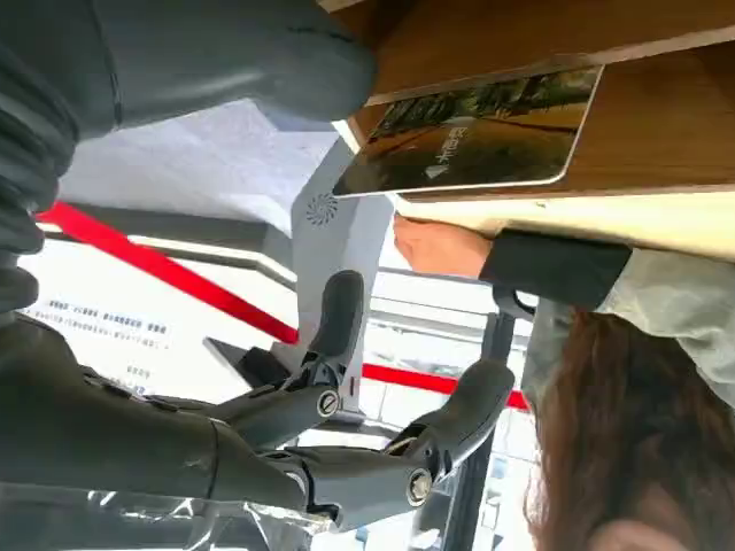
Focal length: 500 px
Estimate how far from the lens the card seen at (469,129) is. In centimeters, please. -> 11.0
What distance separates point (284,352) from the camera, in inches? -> 45.1
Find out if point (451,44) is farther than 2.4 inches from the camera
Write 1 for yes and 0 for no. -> 1
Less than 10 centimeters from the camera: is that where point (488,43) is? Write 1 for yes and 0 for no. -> 0
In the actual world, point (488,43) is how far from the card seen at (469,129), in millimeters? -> 28
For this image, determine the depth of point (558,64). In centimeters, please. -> 10.8
